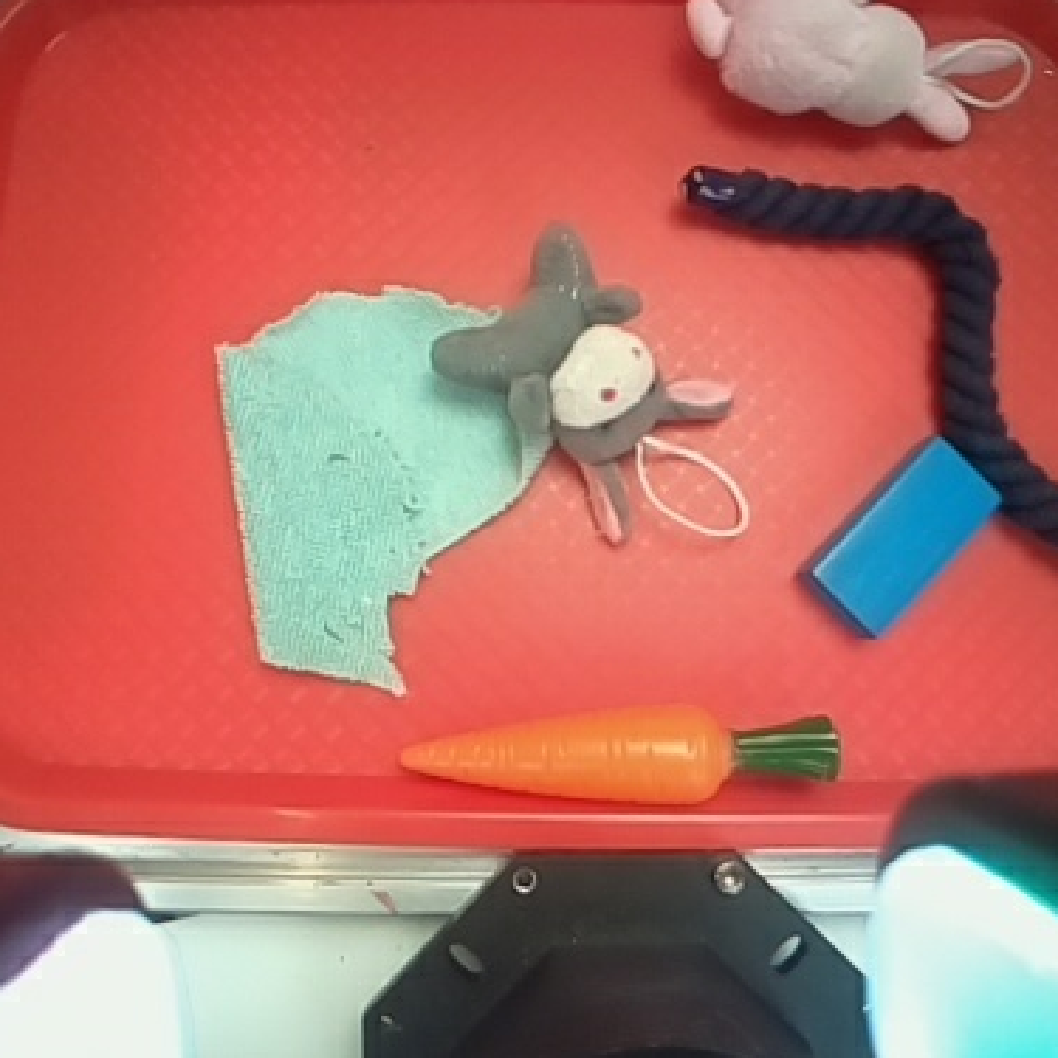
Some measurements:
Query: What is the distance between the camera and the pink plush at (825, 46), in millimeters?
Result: Approximately 282 millimeters.
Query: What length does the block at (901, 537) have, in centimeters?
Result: It measures roughly 6.3 centimeters.
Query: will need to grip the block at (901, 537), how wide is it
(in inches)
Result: Approximately 1.2 inches.
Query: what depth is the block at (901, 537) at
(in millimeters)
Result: That's 285 millimeters.
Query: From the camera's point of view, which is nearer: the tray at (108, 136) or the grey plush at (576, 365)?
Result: Closer: the grey plush
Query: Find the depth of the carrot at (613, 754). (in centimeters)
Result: 26.8 centimeters.
